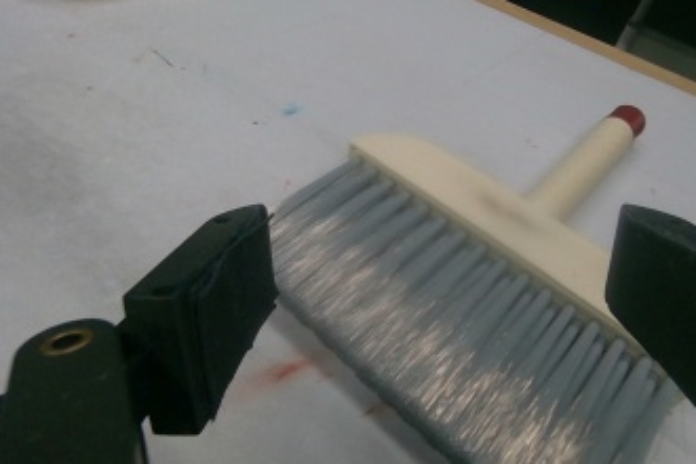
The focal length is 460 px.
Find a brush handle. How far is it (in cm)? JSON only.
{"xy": [576, 174], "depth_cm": 22.9}
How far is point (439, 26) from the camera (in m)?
0.37
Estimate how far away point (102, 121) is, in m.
0.22
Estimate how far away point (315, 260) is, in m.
0.16
